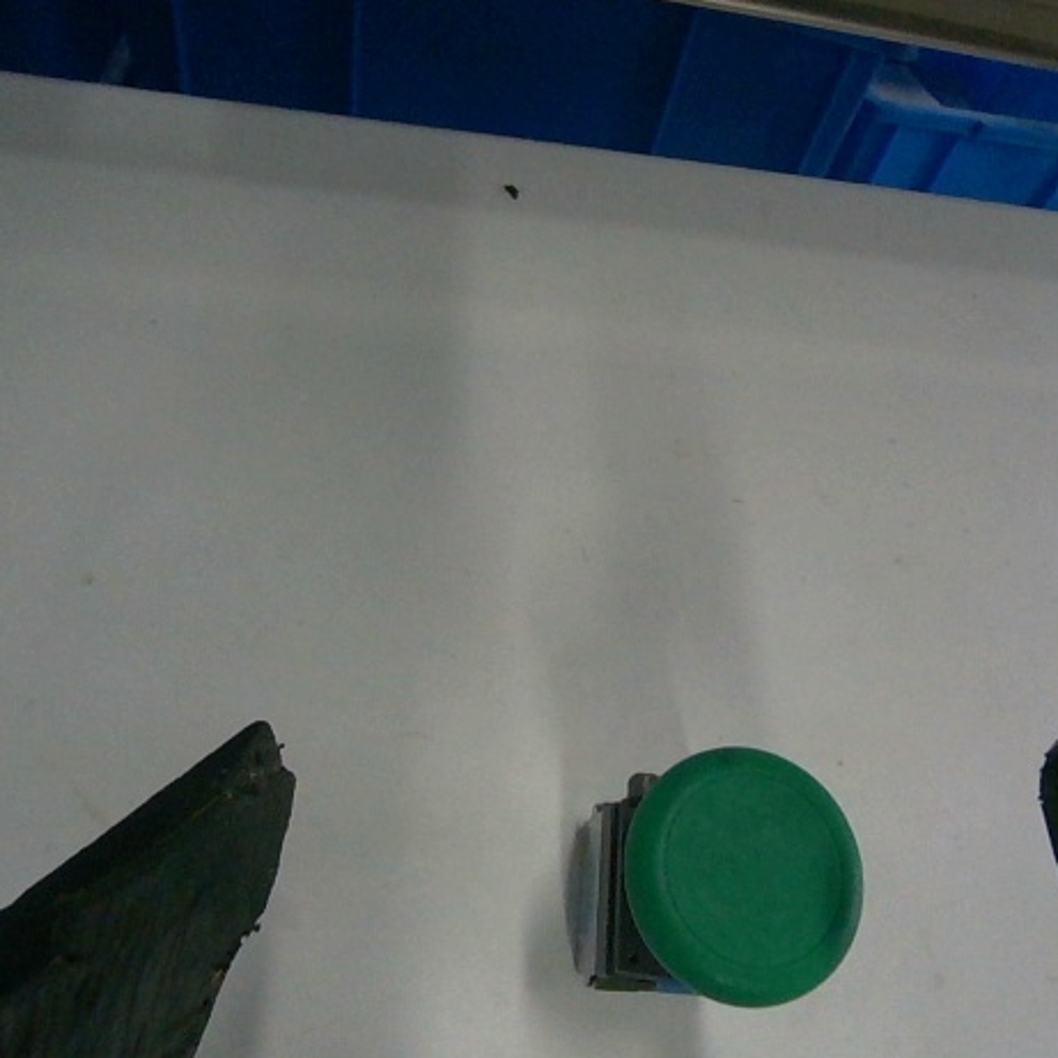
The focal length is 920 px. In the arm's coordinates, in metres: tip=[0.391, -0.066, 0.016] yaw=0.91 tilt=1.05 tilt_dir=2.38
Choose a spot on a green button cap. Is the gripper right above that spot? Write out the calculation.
Green button cap: pixel (753, 873)
Where the gripper would land: (538, 915)
Gap right in the picture ≈ 0.023 m
Gap up in the picture ≈ -0.004 m
Picture right, in the arm's axes = (cos(yaw), sin(yaw)) = (cos(0.91), sin(0.91)) = (0.614, 0.790)
Picture up, in the arm's axes = (-sin(yaw), cos(yaw)) = (-0.790, 0.614)
Move = gap right · picture right + gap up · picture up = 0.023 · (0.614, 0.790) + (-0.004) · (-0.790, 0.614) = (0.017, 0.016) m
Target = tip + move = (0.391, -0.066) + (0.017, 0.016) = (0.408, -0.050) m
Length of the move = √(0.017² + 0.016²) = 0.023 m
Lined up (within 0.02 m)? 0.023 ≥ 0.02, so no
